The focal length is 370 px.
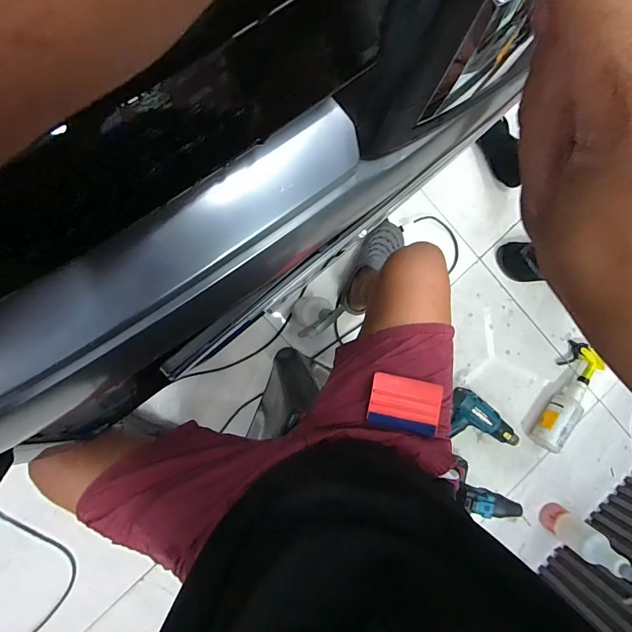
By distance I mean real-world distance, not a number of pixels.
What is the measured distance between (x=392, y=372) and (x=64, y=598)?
1173 millimetres

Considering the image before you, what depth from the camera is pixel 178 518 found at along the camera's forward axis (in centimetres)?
48.1

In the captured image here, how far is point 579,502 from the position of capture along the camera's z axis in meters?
1.07

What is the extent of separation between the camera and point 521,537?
3.646ft

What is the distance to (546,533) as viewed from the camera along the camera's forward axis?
1119 mm

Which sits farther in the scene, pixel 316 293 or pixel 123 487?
pixel 316 293

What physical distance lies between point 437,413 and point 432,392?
3.0 centimetres

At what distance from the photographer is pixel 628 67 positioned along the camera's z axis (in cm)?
6.8

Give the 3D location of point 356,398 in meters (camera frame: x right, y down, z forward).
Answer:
(0.060, 0.122, 0.541)

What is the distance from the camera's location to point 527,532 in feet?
3.63

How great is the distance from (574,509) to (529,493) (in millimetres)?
124

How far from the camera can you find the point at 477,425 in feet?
3.38

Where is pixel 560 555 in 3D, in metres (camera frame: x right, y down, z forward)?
(0.730, 0.713, 1.092)

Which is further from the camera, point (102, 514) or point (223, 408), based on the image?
point (223, 408)

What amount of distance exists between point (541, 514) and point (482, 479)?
0.21m

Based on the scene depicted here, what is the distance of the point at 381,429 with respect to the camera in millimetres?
520

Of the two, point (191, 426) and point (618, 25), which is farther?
point (191, 426)

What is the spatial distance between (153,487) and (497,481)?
3.279 feet

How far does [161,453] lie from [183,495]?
76mm

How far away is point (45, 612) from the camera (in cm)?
101.9

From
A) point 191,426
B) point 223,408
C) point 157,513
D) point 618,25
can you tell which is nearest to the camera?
point 618,25

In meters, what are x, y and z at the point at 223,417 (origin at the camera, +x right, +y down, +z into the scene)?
(-0.255, 0.282, 1.013)

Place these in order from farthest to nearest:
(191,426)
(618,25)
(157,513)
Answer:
1. (191,426)
2. (157,513)
3. (618,25)
